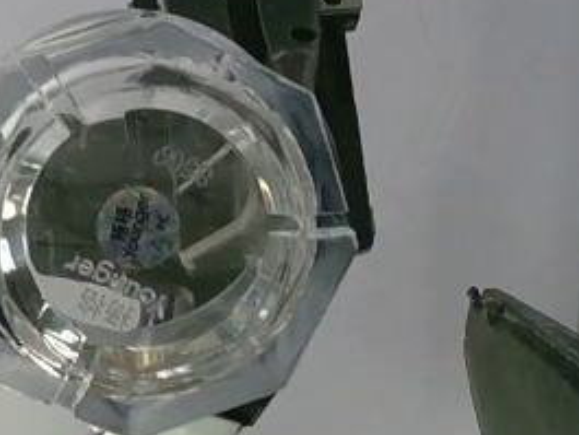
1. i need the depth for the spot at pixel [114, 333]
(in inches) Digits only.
5.4
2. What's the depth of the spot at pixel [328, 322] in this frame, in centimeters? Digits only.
88.2
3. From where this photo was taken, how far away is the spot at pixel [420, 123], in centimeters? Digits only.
83.2
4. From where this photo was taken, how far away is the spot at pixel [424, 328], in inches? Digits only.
35.0
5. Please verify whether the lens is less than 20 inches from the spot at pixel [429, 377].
No
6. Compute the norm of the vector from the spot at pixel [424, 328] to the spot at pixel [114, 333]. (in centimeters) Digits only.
77.7
